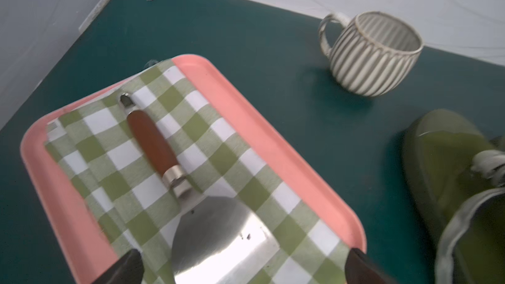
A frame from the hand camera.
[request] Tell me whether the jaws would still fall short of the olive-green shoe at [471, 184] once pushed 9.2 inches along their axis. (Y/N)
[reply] N
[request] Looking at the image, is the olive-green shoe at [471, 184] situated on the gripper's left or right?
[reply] Right
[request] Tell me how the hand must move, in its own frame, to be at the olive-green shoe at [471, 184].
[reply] 8.9 inches to the right / 1.4 inches down / 4.1 inches forward
